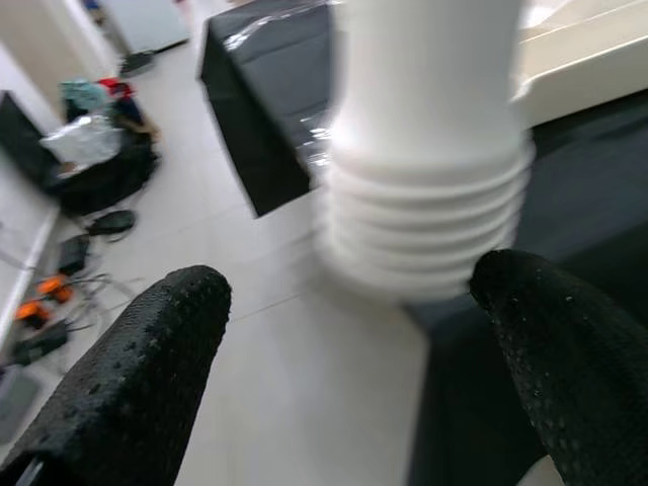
**Pixel 188,303 to pixel 122,368, how far?
Options: 1.7 inches | 0.8 inches**
0.8 inches

**Taking depth into account, what's the distance between pixel 305,122 and pixel 414,323?
Options: 4.0 inches | 6.0 inches | 9.2 inches**
9.2 inches

**Is it pixel 414,323 or pixel 305,122 that's closer to the camera?
Options: pixel 414,323 | pixel 305,122**
pixel 414,323

**Distance of pixel 188,303 from the lens?
Options: 3.1 inches | 1.4 inches**
3.1 inches

**Quick sanity check: pixel 599,453 more than 6 inches out from the camera?
Options: No | Yes**
No

**Guess how far pixel 450,206 is from the lens.
Options: 2.3 inches | 3.3 inches**
3.3 inches

**Estimate the camera's range to pixel 122,368.
Options: 2.4 inches | 4.1 inches | 7.0 inches**
2.4 inches

**distance camera pixel 609,134
Options: 9.4 inches | 15.1 inches | 5.9 inches | 3.7 inches**
9.4 inches

